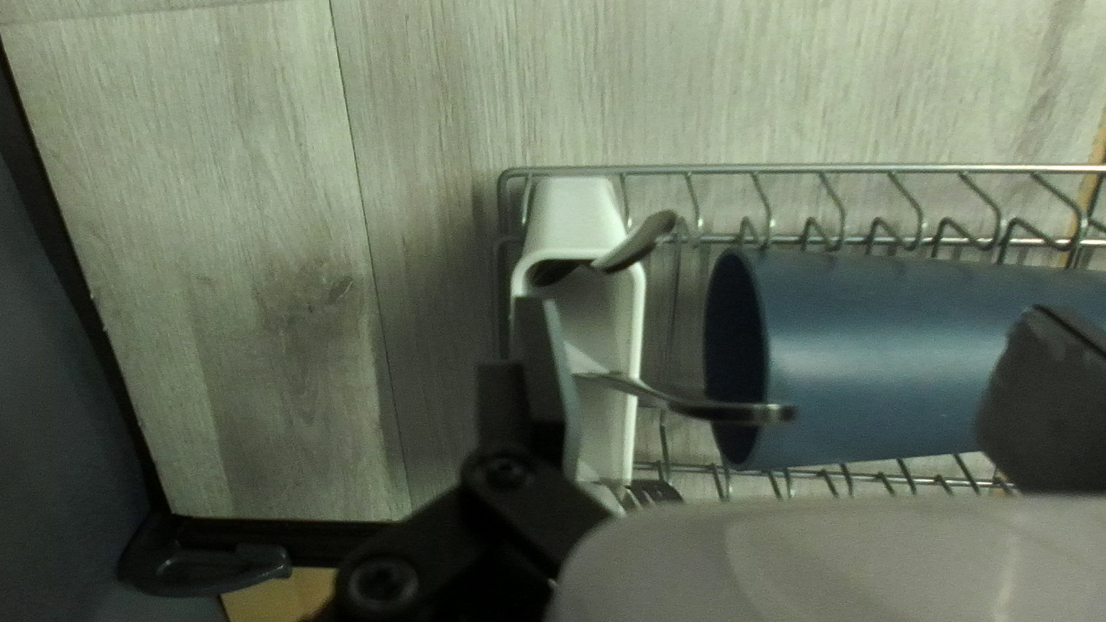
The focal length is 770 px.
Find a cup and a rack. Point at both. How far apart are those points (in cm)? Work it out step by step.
Cup: at (852, 337), depth ≈ 25.8 cm
Rack: at (1000, 214), depth ≈ 31.8 cm
Difference across the image ≈ 10.5 cm
Depth difference = 31.8 - 25.8 = 6.0 cm
Total distance = √(difference across the image² + depth difference²) = √(10.5² + 6.0²) = 12.1 cm
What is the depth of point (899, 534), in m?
0.077
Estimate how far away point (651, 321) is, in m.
0.382
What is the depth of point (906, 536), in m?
0.077
